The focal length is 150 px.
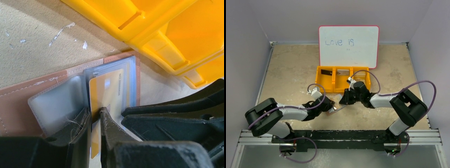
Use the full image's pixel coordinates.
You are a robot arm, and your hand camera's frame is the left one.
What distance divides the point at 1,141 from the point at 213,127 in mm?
166

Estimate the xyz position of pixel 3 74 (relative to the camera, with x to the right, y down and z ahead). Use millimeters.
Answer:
(-73, -6, 96)

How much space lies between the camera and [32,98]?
0.371 ft

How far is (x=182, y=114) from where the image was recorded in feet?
0.508

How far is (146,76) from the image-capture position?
0.747 feet

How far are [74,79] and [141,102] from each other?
0.415 feet

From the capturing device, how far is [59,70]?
125mm

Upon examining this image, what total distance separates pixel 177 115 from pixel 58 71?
123mm

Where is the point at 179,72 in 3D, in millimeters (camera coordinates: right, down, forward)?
(94, -15, 215)

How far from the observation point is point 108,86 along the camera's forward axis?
0.159 metres

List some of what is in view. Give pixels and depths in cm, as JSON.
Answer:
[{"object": "open card holder", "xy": [12, 102], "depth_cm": 10.4}]

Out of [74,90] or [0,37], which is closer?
[0,37]

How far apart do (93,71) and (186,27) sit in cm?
15.1

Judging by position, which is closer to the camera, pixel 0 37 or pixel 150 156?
pixel 150 156

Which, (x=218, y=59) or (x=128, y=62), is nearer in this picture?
(x=128, y=62)

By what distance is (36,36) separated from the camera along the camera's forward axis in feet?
0.352

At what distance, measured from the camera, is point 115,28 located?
0.382ft

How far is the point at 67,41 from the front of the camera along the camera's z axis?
0.411ft
